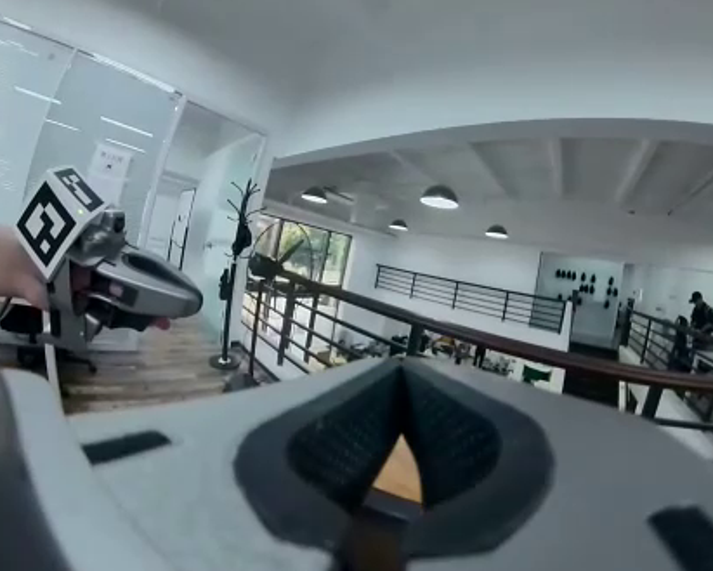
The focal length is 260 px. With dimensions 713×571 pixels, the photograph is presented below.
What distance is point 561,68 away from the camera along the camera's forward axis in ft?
2.921

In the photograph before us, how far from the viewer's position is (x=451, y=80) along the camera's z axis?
1386 mm

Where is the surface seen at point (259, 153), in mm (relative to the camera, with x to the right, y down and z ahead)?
(-1162, -1452, 2736)

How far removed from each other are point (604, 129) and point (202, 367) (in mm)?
3642

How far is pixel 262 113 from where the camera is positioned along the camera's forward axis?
8.547ft

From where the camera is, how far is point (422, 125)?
152.8cm

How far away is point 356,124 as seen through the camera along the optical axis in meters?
1.985

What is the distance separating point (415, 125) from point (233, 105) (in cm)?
216.4

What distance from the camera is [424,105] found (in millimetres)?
1530

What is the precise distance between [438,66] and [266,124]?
2.073 meters

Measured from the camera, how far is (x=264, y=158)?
9.091ft

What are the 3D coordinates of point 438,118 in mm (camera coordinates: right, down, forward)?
(517, -1098, 1447)

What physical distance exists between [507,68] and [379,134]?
1.050m

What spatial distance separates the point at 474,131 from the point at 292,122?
7.676 ft

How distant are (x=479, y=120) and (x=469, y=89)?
29.6 centimetres

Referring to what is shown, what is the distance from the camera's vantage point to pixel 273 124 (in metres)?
2.710

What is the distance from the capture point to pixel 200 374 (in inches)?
93.30

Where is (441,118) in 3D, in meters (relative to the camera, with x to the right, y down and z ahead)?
(0.536, -1.089, 1.430)
